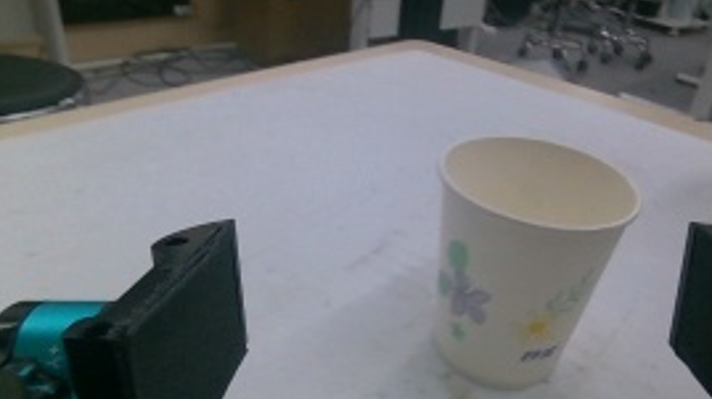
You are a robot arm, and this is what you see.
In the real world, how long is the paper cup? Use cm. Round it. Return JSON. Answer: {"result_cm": 10}
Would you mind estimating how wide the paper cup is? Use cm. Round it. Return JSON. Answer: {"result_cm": 6}
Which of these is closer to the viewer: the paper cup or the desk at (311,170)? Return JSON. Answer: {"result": "paper cup"}
